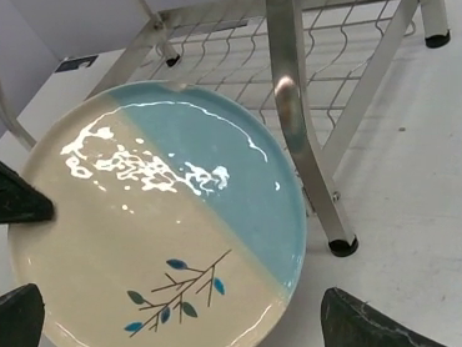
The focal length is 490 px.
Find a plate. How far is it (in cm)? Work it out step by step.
Pixel: (166, 262)
Opposite edges: (56, 210), (301, 266)
Apparent size = √((301 − 56)² + (266 − 210)²) = 251 px
Physical size ≈ 17.4 cm
Depth = focal length × physical size ÷ apparent size = 490 × 17.4 ÷ 251 = 34.0 cm
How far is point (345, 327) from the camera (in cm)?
12.6
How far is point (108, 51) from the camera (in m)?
0.91
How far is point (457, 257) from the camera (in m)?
0.35
